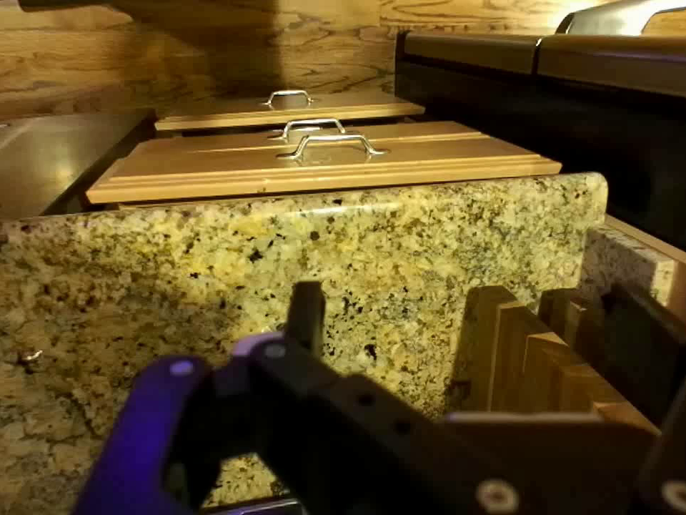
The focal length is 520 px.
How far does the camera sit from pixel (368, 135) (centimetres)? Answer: Roughly 74.3 centimetres.
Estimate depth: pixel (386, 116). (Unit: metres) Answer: That's 0.969 metres.
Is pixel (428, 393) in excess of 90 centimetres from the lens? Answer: No
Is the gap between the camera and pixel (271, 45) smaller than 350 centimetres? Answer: Yes
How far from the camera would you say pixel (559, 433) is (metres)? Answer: I'd estimate 0.094 metres.
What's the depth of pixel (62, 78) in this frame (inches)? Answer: Looks like 53.3 inches.
